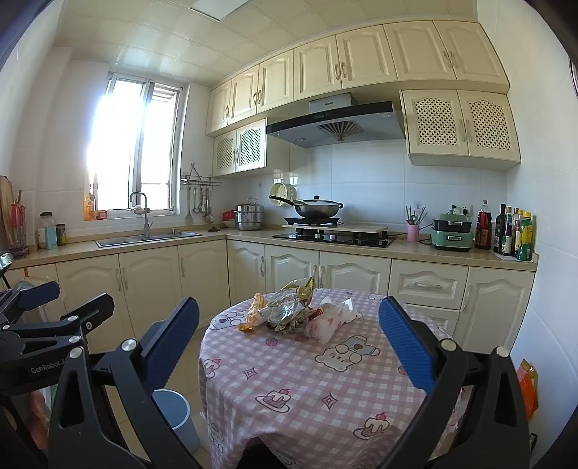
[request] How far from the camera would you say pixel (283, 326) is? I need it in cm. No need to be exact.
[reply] about 47 centimetres
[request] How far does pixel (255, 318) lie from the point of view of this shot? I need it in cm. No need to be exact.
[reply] about 49 centimetres
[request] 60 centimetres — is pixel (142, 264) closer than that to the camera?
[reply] no
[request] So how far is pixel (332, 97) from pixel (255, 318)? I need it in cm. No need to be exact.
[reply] about 144 centimetres
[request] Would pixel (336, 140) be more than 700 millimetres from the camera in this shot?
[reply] yes
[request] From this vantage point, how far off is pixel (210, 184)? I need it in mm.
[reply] about 2191 millimetres
